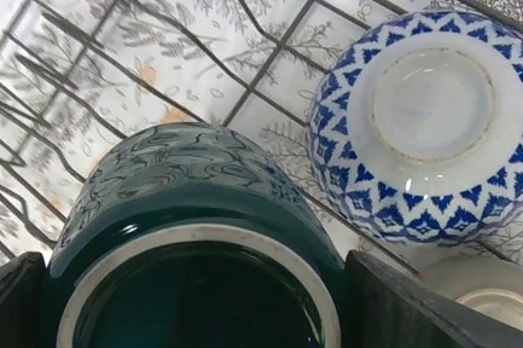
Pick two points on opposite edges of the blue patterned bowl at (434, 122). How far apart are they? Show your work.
Actual span ≈ 10.3 cm
Edges: (427, 244), (440, 11)
Span in the image = √((440 − 427)² + (244 − 11)²) = 233 px
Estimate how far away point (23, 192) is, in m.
0.370
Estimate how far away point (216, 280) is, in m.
0.120
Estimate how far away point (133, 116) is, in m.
0.345
